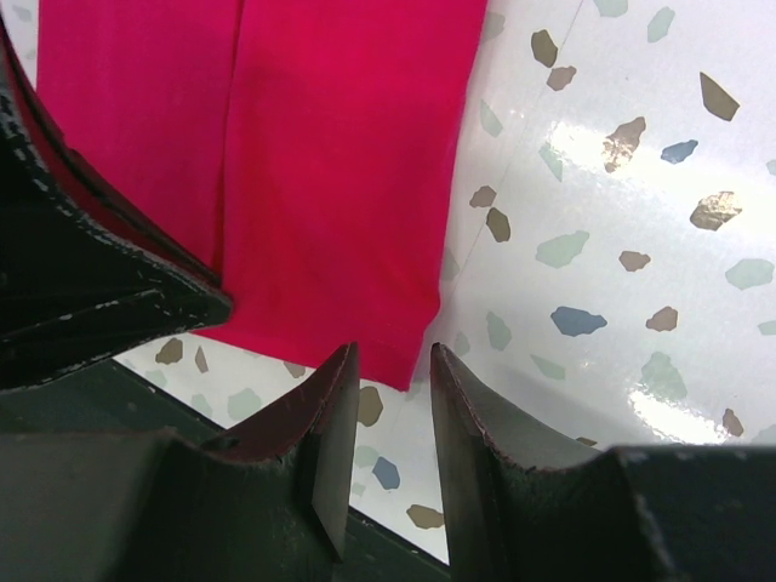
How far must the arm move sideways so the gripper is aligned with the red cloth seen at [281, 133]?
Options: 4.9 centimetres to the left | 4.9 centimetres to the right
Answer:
4.9 centimetres to the left
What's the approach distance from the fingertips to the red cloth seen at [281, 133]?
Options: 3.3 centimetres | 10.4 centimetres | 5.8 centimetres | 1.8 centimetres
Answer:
10.4 centimetres
